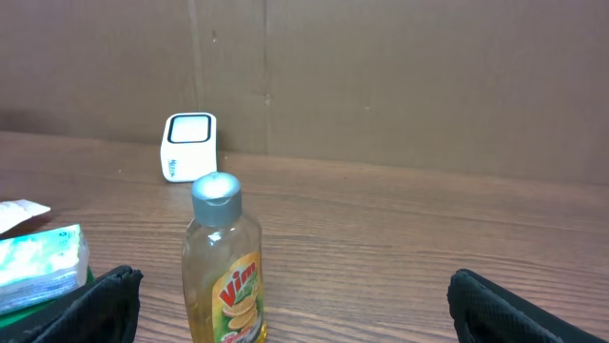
Suppose a cable pulls the bottle near (221,252) and the white barcode scanner near (188,136) toward the lens at the same speed. Does the white barcode scanner near (188,136) arrive first?
1. no
2. yes
=> 1
Which way, right or left, is the wrong direction to pan the camera to centre the white barcode scanner near (188,136)?
1. left
2. right
=> 2
Suppose we store range-from-camera for the white barcode scanner near (188,136) and the bottle near (221,252). Which gets the minimum of the two ranges, the white barcode scanner near (188,136) or the bottle near (221,252)?
1. the bottle
2. the white barcode scanner
=> 1
